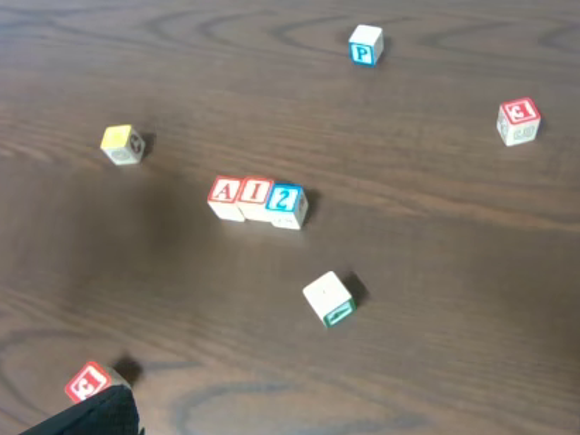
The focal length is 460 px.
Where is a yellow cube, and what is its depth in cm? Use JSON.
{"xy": [123, 141], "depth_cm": 49.5}
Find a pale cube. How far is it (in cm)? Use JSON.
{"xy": [367, 40], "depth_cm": 51.8}
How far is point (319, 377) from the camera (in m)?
0.374
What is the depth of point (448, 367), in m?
0.363
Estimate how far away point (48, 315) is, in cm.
44.0
